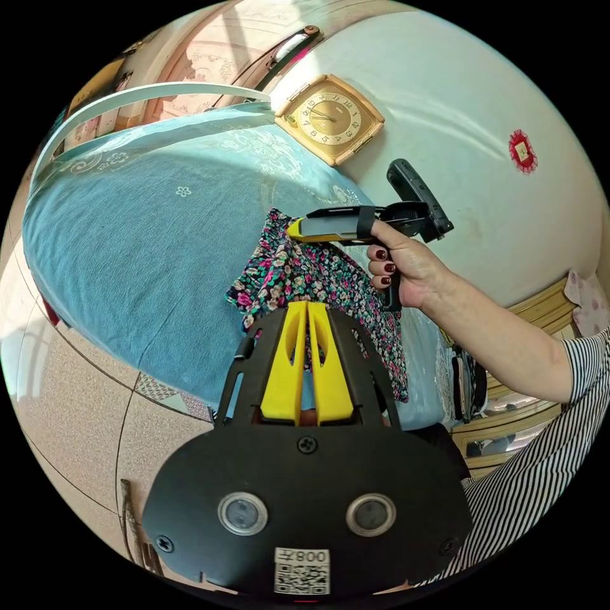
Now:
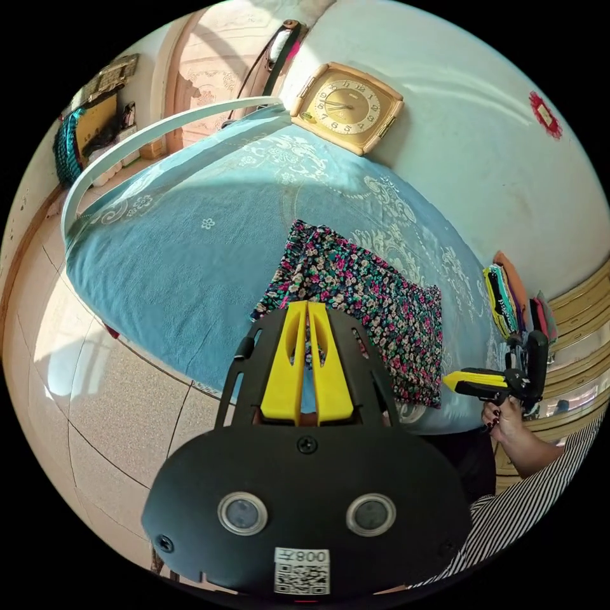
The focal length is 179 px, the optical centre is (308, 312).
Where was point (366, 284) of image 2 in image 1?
[338, 278]
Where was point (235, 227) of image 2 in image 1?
[212, 201]
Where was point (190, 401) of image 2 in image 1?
[134, 409]
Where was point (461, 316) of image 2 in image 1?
[413, 320]
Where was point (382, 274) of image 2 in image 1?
[352, 271]
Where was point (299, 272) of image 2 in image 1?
[283, 250]
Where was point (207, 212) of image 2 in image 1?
[184, 180]
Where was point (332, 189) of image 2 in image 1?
[305, 189]
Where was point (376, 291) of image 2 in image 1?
[347, 286]
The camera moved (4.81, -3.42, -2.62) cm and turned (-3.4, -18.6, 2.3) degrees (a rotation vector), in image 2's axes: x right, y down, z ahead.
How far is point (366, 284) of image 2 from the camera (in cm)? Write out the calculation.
Same point in image 1: (338, 278)
Lens distortion: small
With the camera's turn undone = (338, 278) rotated by (3.4, 18.6, -2.3) degrees = (403, 259)
Disparity in x = 403 - 366 = 37 px
Pixels from centre = 403 - 308 = 95 px
Depth = (focal length * move right - pixels from centre * move ahead) / disparity = (179 * 4.81 - 95 * (-2.62)) / 37 = (860.99 - (-248.9)) / 37 = 1109.89 / 37 = 30.0 cm
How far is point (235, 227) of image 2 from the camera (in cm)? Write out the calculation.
Same point in image 1: (212, 201)
Lens distortion: too large to triangulate
Depth ~ 27.5 cm
